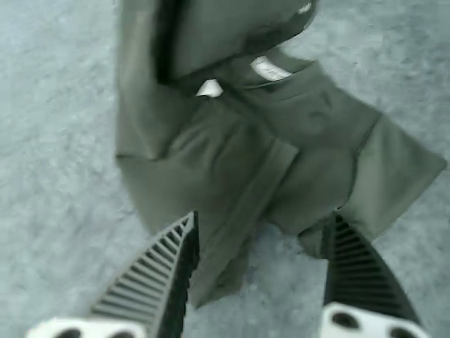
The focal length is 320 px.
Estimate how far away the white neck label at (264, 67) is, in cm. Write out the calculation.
Physical size ~ 3.1 cm
Edges: (253, 60), (282, 78)
Size in pixels = sqrt((282 - 253)**2 + (78 - 60)**2) = 34 px
Distance = focal length * physical size / size in pixels = 320 * 3.1 / 34 = 29.2 cm
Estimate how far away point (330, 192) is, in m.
0.237
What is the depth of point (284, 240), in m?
0.234
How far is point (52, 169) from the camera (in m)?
0.270
